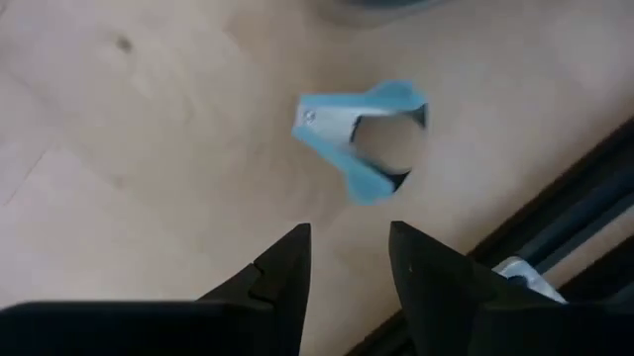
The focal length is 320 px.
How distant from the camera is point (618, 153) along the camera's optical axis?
14.6cm

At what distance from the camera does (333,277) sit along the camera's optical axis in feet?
0.57

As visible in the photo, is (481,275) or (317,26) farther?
(317,26)

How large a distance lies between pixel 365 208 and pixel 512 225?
2.92 inches

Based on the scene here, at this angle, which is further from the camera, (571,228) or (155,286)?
(155,286)

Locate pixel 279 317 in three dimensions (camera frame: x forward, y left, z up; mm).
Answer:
(61, 7, -26)

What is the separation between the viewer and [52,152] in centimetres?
15.6

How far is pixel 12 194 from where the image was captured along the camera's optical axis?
0.16 m

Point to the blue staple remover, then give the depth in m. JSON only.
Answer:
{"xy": [334, 120], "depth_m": 0.138}

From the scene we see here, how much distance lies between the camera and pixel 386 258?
0.17 meters

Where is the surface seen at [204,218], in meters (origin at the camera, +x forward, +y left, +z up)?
(0.165, 0.059, -0.019)

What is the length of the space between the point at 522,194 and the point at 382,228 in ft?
0.24

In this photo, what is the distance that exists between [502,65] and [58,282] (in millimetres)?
253

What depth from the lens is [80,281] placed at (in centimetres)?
17.6

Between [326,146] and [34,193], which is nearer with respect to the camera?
[326,146]

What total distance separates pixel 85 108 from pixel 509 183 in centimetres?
20.8

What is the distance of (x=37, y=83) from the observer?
147mm

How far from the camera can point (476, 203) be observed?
0.16 meters
